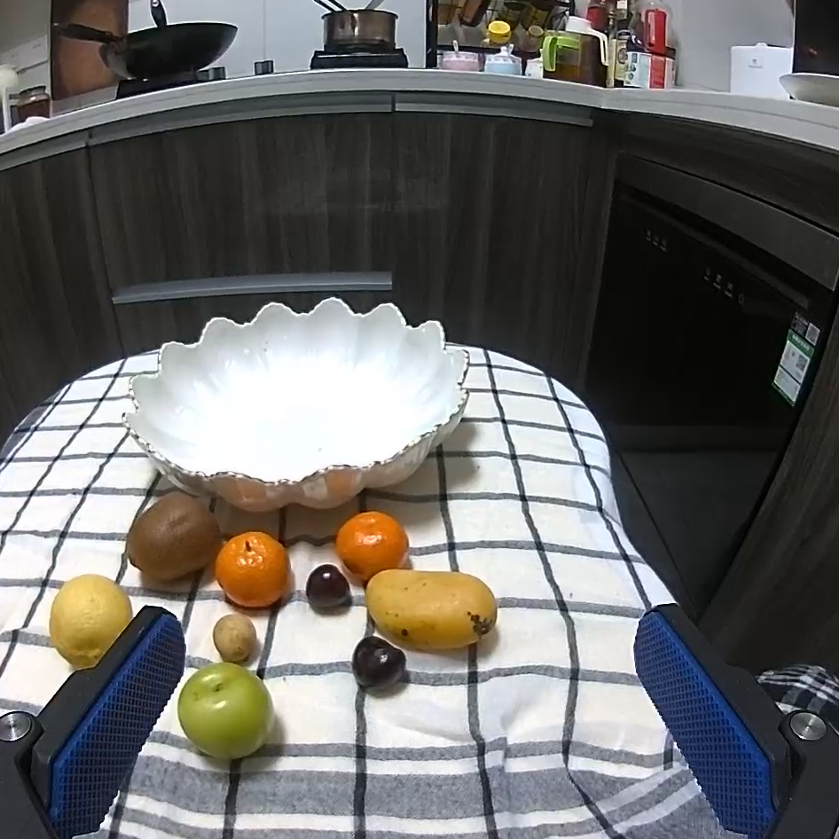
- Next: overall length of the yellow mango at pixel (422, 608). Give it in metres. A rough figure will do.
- 0.07 metres.
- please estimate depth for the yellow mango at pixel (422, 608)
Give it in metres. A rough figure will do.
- 0.29 metres.
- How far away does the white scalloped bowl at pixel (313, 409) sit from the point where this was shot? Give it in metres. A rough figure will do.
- 0.50 metres.
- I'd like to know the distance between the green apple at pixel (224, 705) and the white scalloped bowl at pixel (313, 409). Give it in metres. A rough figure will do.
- 0.32 metres.
